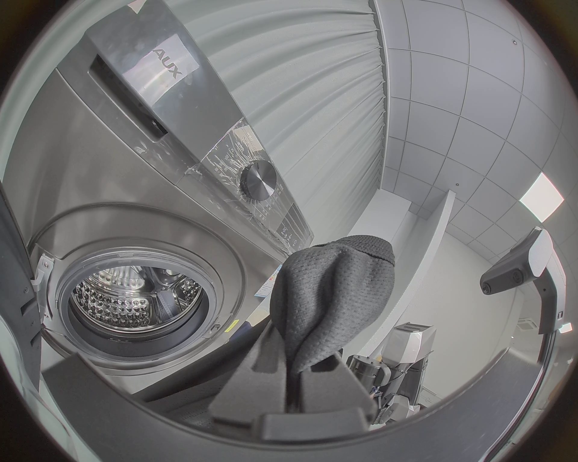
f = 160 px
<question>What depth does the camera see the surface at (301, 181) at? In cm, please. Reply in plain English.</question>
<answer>The surface at (301, 181) appears at a camera distance of 106.8 centimeters.</answer>
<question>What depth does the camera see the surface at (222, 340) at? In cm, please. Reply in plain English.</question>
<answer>The surface at (222, 340) appears at a camera distance of 38.7 centimeters.</answer>
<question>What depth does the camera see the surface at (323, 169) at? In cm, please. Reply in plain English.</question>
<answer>The surface at (323, 169) appears at a camera distance of 119.2 centimeters.</answer>
